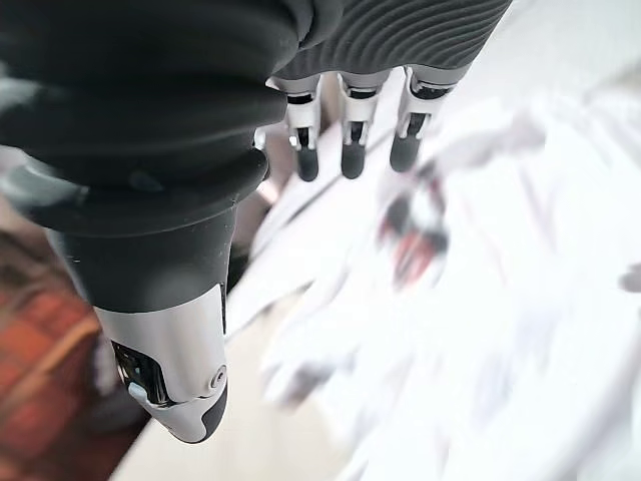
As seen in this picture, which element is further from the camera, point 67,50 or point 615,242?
point 615,242

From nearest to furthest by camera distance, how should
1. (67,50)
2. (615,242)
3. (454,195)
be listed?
(67,50) → (615,242) → (454,195)

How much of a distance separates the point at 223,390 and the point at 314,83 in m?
0.105

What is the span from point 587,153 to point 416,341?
0.163 meters

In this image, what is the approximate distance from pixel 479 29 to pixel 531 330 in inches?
6.19

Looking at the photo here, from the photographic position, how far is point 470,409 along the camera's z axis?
174 millimetres

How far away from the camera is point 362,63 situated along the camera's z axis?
0.093 m

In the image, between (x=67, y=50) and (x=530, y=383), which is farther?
(x=530, y=383)

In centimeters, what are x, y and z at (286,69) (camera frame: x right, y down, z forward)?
(-0.6, -5.6, 9.5)

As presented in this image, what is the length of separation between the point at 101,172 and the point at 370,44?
75 mm

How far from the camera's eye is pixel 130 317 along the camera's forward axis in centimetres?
6.2

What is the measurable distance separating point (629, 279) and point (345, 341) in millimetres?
201

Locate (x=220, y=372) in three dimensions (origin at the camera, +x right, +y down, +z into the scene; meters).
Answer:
(-0.023, 0.031, 0.084)

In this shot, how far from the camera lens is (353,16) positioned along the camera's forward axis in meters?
0.074

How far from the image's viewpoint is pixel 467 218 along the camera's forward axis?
0.801 feet

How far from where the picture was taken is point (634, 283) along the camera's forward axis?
0.149m

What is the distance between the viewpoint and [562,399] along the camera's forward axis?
146 millimetres

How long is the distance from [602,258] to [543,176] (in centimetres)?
7.3

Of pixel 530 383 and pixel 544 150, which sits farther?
pixel 544 150

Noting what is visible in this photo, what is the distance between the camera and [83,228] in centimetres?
4.7

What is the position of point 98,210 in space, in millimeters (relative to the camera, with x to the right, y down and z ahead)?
(-30, -6, 46)

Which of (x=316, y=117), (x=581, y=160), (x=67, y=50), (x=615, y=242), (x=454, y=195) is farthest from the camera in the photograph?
(x=454, y=195)

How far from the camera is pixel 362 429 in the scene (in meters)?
0.232
